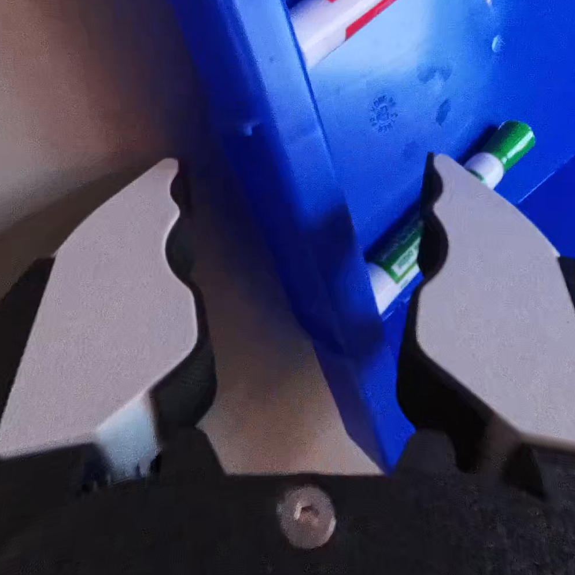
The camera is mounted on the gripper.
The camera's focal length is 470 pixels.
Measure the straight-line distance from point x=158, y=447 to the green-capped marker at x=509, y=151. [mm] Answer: about 194 mm
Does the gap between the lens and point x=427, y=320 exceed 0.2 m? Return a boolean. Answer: false
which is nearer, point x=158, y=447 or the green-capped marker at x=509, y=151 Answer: point x=158, y=447
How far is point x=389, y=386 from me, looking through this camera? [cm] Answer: about 16.0 cm
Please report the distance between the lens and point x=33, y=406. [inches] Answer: about 2.8 in
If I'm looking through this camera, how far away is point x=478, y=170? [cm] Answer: about 19.9 cm
